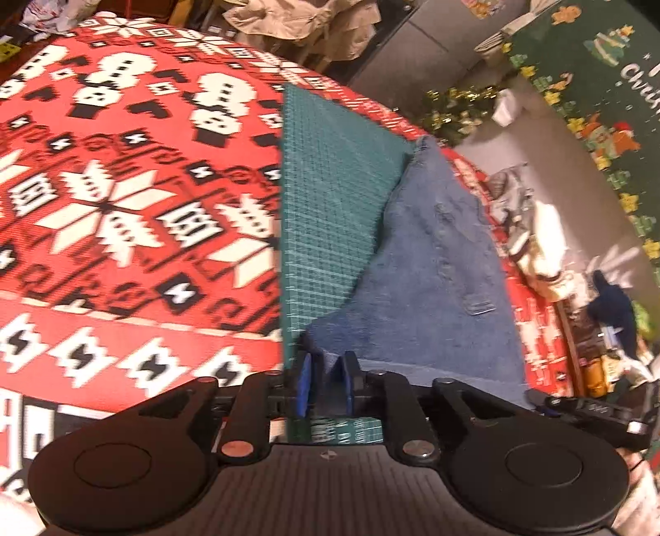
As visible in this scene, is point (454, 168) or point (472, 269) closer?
point (472, 269)

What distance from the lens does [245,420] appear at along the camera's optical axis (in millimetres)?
69

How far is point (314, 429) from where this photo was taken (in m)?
0.169

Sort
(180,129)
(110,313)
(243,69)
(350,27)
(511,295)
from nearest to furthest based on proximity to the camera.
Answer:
(110,313), (180,129), (243,69), (511,295), (350,27)

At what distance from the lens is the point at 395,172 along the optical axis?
1.249 ft

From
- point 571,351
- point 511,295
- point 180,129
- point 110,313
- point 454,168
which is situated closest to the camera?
point 110,313

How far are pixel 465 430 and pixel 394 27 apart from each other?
171.7cm

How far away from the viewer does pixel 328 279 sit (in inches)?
9.43

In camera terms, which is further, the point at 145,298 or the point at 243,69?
the point at 243,69

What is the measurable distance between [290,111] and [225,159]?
0.134m

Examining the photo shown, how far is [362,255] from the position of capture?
273 mm

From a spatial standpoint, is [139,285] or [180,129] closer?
[139,285]

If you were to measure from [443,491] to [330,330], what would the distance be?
149 mm

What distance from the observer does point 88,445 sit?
47mm

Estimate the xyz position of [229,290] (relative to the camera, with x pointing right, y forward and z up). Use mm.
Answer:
(-65, 193, -1)

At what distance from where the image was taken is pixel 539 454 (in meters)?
0.049

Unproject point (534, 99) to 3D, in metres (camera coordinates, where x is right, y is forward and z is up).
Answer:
(0.934, 0.966, 0.859)

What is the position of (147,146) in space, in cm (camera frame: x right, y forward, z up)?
(-14.7, 19.6, 11.4)

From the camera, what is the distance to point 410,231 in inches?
11.62

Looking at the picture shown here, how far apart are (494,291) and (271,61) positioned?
45.6 centimetres

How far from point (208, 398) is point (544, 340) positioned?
55.6 cm

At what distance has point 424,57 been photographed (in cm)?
124.5

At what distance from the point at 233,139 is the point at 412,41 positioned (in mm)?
1539
